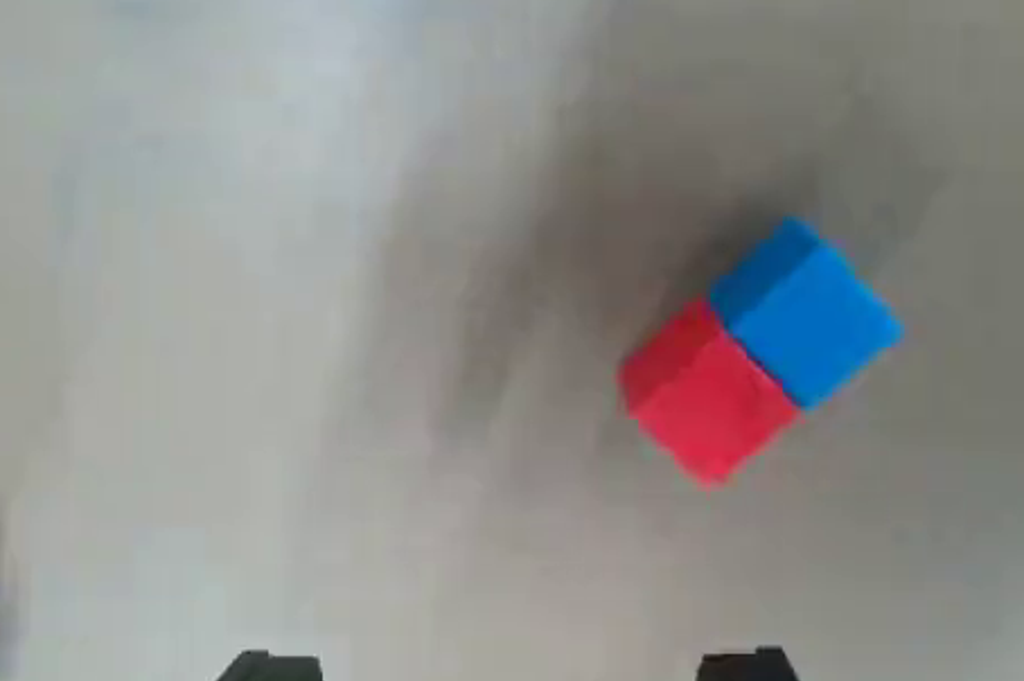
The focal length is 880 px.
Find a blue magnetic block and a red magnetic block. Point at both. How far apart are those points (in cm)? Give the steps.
Blue magnetic block: pixel (808, 314), depth ≈ 23.0 cm
Red magnetic block: pixel (707, 391), depth ≈ 23.7 cm
Difference in the image plane ≈ 3.3 cm
Depth difference = 23.7 - 23.0 = 0.7 cm
Straight-line distance = √(difference in the image plane² + depth difference²) = √(3.3² + 0.7²) = 3.4 cm
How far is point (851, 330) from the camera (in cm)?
23.2
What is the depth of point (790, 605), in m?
0.314
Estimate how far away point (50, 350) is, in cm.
26.3
